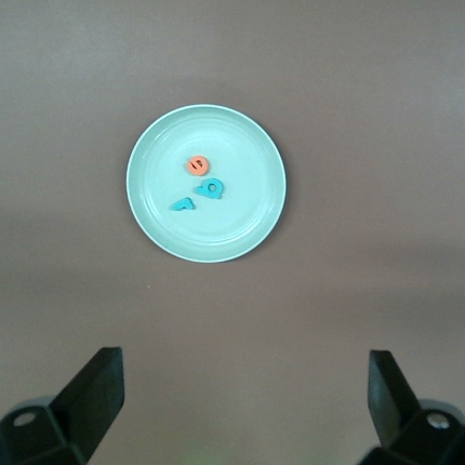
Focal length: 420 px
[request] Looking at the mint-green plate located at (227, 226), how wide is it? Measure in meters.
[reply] 0.197 m
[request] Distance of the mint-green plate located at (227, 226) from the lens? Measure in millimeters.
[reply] 550 mm
